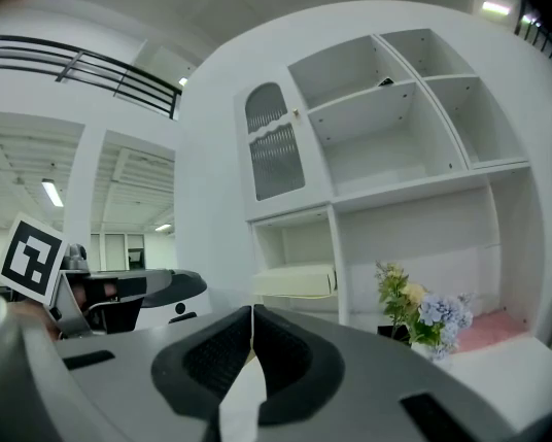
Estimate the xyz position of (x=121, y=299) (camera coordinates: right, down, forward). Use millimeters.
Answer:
(-146, 75, 95)

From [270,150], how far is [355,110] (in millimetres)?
332

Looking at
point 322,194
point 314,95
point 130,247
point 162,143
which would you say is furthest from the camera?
point 130,247

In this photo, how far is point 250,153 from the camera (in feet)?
1.814

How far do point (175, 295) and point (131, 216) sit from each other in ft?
13.172

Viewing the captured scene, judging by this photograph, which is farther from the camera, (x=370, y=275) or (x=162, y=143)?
(x=162, y=143)

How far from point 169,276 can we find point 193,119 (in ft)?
5.610

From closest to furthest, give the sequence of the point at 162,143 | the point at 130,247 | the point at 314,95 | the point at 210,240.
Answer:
the point at 314,95 < the point at 210,240 < the point at 162,143 < the point at 130,247

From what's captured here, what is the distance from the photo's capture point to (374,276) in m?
0.551

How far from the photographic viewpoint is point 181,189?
49.20 inches

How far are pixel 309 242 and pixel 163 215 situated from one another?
404.6 centimetres

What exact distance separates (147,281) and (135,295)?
0.020 metres

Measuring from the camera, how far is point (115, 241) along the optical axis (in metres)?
3.380

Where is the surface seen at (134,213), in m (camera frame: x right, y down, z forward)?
(-3.358, -0.214, 2.847)

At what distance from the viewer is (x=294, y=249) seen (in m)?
0.698

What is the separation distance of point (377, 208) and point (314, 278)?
0.409 meters

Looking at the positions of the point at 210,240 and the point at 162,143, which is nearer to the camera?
the point at 210,240

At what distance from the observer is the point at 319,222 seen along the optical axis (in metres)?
0.650

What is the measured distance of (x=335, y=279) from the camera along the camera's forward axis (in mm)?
402

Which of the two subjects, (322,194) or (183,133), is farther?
(183,133)

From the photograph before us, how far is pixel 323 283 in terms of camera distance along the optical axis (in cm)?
35.2

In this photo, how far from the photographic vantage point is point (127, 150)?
3.839 ft

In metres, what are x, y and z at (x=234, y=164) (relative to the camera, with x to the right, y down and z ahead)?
(-0.254, -0.357, 0.922)
